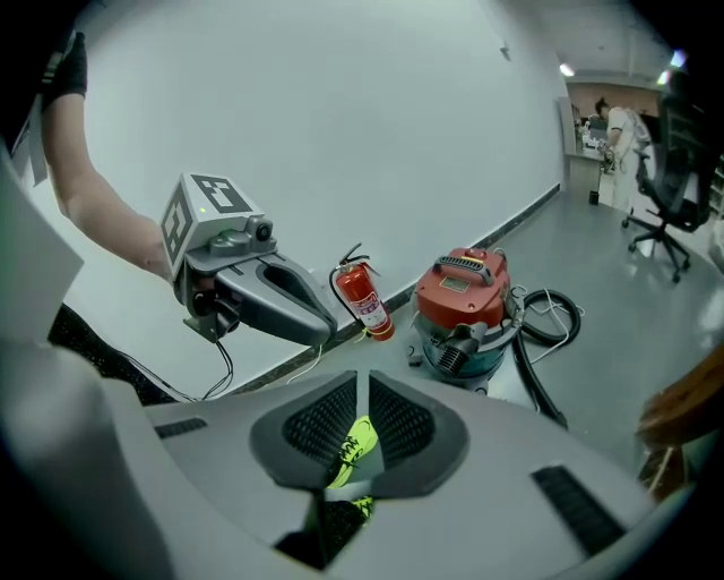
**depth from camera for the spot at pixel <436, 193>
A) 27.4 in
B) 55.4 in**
A

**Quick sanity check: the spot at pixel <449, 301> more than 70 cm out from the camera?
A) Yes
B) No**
B

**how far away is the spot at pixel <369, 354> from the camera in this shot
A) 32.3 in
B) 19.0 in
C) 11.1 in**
A

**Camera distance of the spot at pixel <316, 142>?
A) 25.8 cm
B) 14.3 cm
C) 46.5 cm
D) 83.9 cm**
C

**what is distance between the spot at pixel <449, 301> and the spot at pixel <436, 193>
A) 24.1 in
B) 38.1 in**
A

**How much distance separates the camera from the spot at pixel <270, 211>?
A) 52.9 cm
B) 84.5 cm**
A

